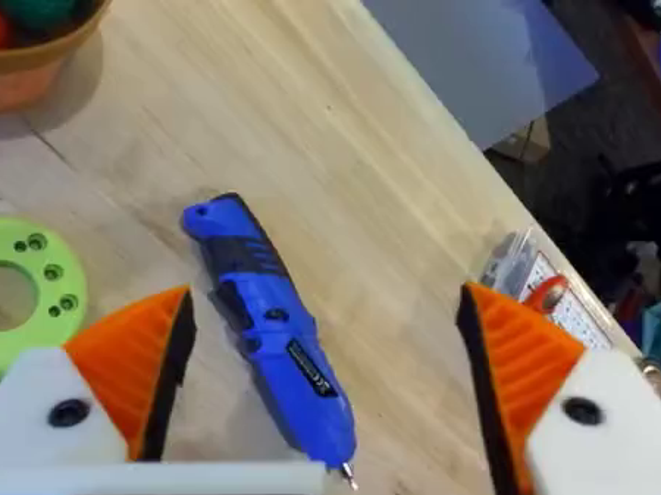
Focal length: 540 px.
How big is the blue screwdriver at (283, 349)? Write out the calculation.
Actual span ≈ 23.9 cm
Edge pixels: (209, 202), (355, 489)
Span in pixels = √((355 − 209)² + (489 − 202)²) = 322 px
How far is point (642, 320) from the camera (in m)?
1.827
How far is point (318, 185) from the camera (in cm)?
44.0
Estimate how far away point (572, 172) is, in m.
2.123
